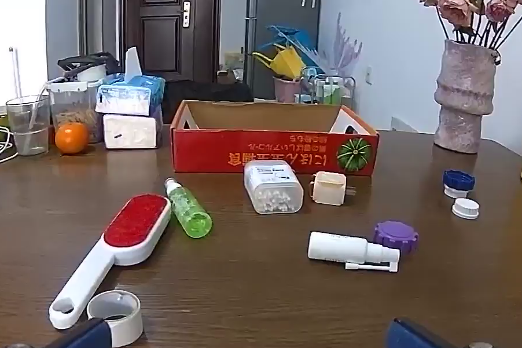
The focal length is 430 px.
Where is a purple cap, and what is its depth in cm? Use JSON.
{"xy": [396, 236], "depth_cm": 47.4}
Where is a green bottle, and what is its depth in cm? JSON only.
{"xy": [189, 207], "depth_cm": 49.2}
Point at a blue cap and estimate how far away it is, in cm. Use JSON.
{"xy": [459, 181], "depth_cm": 60.6}
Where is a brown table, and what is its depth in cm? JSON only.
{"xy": [253, 292], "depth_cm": 39.8}
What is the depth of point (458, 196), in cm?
62.0
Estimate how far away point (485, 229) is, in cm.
53.3
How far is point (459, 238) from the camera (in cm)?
50.8
